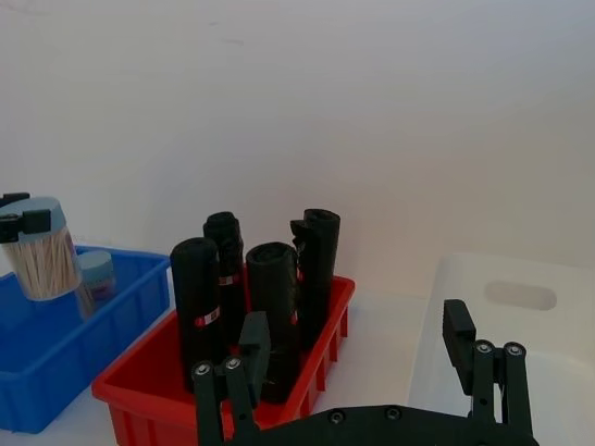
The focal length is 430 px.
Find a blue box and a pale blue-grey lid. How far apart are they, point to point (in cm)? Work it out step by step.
Blue box: pixel (54, 352), depth ≈ 39.8 cm
Pale blue-grey lid: pixel (95, 263), depth ≈ 52.4 cm
Offset across the image ≈ 7.1 cm
Depth offset = 52.4 - 39.8 = 12.6 cm
Distance = √(offset across the image² + depth offset²) = √(7.1² + 12.6²) = 14.5 cm
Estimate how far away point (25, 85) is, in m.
0.687
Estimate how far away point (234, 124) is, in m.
0.609
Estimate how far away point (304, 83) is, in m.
0.558
